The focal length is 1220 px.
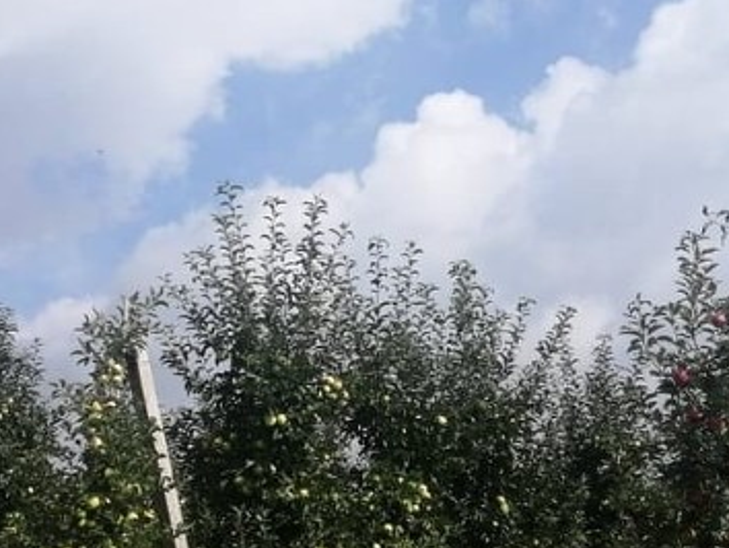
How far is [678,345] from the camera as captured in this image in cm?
1275

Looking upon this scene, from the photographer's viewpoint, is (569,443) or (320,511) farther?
(569,443)

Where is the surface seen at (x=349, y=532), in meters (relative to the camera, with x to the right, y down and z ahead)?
(-0.23, 3.94, 18.19)

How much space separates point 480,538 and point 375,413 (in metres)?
3.74

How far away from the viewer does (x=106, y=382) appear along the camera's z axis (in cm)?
1660

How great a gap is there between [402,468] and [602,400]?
6015 millimetres

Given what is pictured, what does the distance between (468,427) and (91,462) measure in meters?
7.70

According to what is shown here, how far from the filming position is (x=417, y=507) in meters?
19.1

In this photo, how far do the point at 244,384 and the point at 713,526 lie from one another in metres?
8.07

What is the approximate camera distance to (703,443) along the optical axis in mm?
12524

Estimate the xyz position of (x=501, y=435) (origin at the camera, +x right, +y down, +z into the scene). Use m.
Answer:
(2.47, 2.95, 21.94)

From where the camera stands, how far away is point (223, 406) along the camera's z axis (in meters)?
18.6

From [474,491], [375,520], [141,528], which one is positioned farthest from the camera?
[474,491]

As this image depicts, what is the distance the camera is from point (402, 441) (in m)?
20.1

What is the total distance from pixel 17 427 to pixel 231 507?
3470 millimetres

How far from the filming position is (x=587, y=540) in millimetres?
21364

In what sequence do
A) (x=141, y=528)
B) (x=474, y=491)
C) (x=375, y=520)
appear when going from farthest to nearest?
(x=474, y=491) → (x=375, y=520) → (x=141, y=528)

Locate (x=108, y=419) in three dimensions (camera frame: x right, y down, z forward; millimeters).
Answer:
(-3401, 1935, 15846)

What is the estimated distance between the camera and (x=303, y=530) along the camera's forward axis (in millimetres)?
17844

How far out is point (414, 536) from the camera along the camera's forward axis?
782 inches

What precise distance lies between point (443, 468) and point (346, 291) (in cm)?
355

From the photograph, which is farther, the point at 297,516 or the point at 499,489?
the point at 499,489
